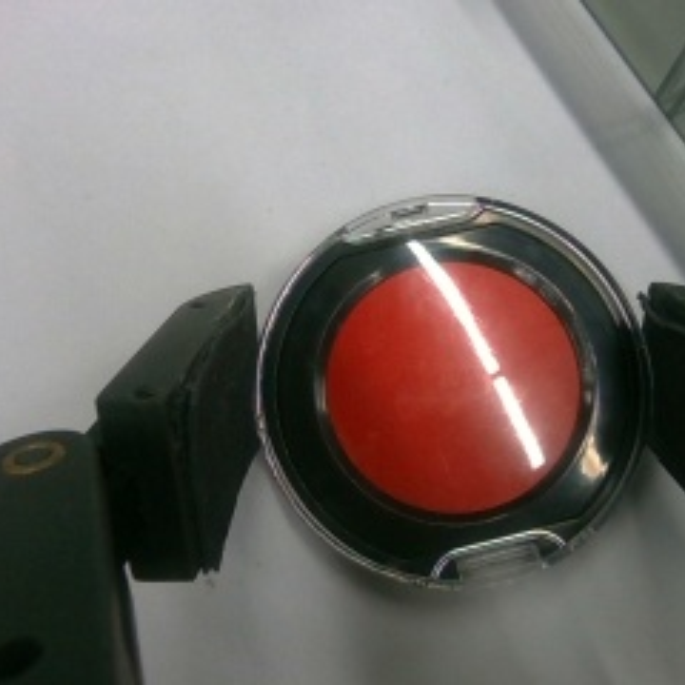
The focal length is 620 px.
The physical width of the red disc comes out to 0.034 m.
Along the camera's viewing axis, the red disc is 0.084 m out.
